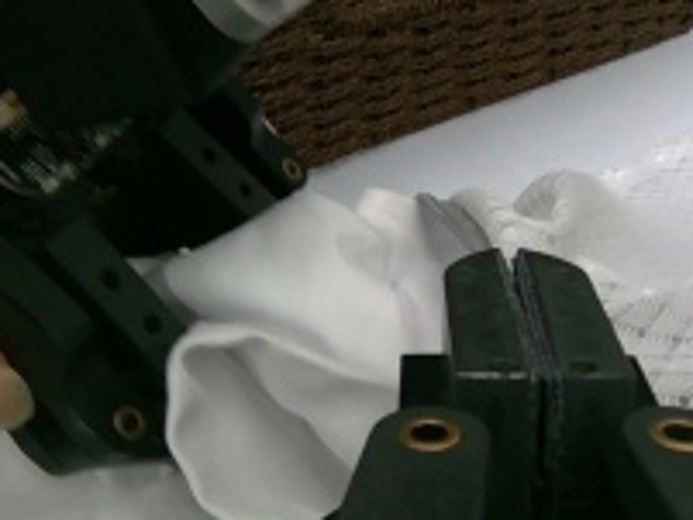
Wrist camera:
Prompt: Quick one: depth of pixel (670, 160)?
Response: 13.4 inches

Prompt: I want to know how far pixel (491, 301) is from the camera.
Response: 4.7 inches

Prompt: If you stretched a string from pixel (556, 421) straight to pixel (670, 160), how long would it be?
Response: 11.1 inches

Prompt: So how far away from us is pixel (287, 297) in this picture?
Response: 5.7 inches

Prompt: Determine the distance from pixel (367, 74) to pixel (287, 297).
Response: 7.8 inches

